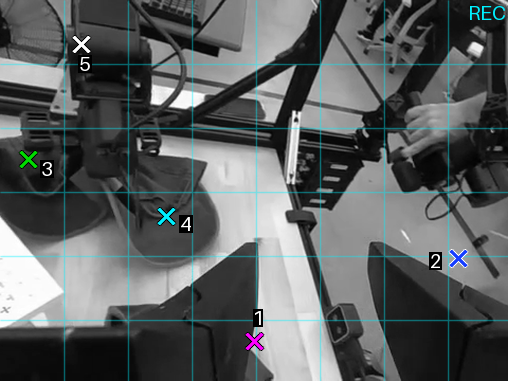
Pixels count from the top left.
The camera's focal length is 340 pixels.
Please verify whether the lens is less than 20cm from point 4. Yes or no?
No
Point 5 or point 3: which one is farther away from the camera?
Point 3
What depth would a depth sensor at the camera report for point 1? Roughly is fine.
47cm
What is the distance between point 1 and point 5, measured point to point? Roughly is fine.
41cm
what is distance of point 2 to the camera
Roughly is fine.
192cm
